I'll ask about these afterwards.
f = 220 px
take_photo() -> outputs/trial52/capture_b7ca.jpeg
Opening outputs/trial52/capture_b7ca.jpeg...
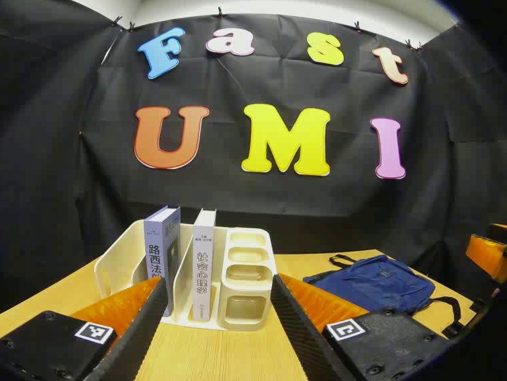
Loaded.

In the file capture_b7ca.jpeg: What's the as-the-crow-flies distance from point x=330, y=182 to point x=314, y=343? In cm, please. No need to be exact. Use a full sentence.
The distance from point x=330, y=182 to point x=314, y=343 is 83 cm.

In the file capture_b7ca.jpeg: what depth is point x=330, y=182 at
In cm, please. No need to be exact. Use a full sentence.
In camera coordinates, point x=330, y=182 has a depth of 84 cm.

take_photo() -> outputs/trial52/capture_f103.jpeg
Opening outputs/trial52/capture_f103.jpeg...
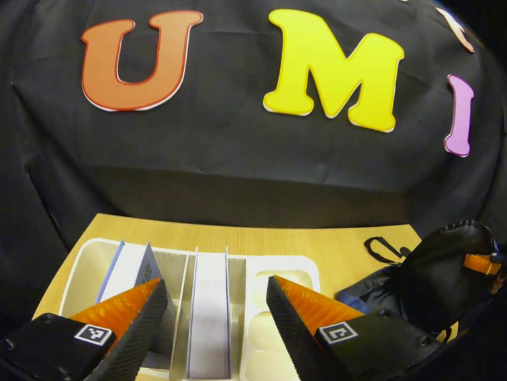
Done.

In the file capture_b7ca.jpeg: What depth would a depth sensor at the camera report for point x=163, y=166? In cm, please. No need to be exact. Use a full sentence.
Point x=163, y=166 sits 75 cm from the camera.

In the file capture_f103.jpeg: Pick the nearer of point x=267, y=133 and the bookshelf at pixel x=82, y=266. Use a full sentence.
Of point x=267, y=133 and the bookshelf at pixel x=82, y=266, the lower depth value goes to the bookshelf at pixel x=82, y=266.

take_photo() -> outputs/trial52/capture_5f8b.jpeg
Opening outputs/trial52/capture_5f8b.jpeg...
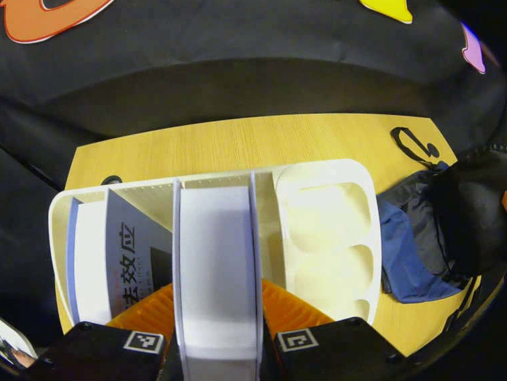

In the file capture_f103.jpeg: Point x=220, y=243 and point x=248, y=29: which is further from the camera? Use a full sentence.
In terms of distance to the camera, between point x=220, y=243 and point x=248, y=29 the larger belongs to point x=220, y=243.

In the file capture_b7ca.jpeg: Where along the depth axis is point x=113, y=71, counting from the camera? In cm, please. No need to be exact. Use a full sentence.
Relative to the camera, point x=113, y=71 sits at a depth of 71 cm.

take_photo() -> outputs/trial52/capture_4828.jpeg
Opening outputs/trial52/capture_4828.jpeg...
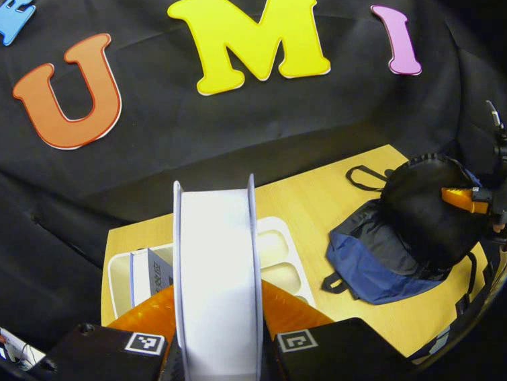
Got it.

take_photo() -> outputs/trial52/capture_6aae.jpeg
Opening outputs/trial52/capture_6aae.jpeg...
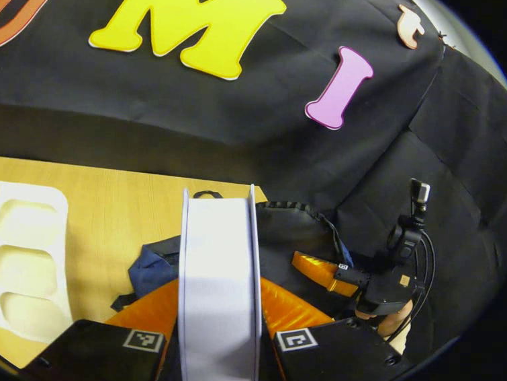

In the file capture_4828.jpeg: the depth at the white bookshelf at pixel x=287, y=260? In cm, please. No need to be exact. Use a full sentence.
Along the camera's viewing axis, the white bookshelf at pixel x=287, y=260 is 34 cm out.

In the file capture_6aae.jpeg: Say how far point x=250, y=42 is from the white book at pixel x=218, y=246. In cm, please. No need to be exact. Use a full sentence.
The actual distance between point x=250, y=42 and the white book at pixel x=218, y=246 is close to 51 cm.

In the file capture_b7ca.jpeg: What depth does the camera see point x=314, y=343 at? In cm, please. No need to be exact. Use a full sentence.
The picture puts point x=314, y=343 at a depth of 7 cm.

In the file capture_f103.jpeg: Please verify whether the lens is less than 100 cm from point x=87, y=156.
yes

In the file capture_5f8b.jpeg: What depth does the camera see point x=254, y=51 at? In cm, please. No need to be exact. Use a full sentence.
From the look of it, point x=254, y=51 is 31 cm from the camera.

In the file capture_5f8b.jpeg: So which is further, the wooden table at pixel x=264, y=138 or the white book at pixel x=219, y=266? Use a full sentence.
When the wooden table at pixel x=264, y=138 and the white book at pixel x=219, y=266 are compared by camera distance, the farther is the wooden table.

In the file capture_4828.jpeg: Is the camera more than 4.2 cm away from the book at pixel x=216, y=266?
yes

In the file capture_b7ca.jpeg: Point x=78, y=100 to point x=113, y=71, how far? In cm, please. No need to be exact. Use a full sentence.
Taking depth into account, point x=78, y=100 and point x=113, y=71 are 24 cm apart.

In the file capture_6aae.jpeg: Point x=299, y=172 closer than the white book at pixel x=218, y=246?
no

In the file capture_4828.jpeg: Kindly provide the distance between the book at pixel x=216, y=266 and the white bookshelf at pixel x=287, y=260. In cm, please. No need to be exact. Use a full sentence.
Going straight from the book at pixel x=216, y=266 to the white bookshelf at pixel x=287, y=260 covers 27 cm.

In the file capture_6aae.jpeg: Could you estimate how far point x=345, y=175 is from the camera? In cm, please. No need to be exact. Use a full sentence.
The depth at point x=345, y=175 is 73 cm.

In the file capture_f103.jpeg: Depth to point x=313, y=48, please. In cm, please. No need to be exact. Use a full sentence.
The camera sees point x=313, y=48 at a depth of 37 cm.

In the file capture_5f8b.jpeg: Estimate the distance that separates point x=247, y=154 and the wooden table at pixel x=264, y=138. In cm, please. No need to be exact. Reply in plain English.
Straight-line distance, point x=247, y=154 to the wooden table at pixel x=264, y=138: 6 cm.

